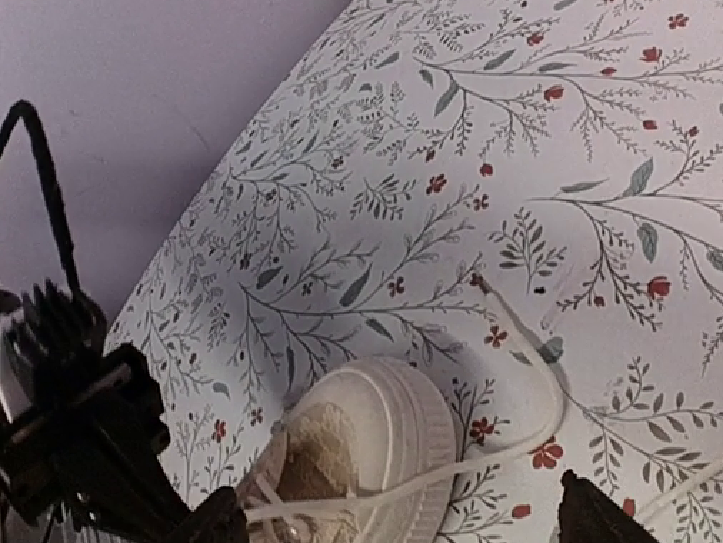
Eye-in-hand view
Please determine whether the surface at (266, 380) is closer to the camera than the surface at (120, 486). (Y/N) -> N
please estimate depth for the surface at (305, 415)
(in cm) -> 24.0 centimetres
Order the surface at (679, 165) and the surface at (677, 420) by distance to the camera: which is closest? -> The surface at (677, 420)
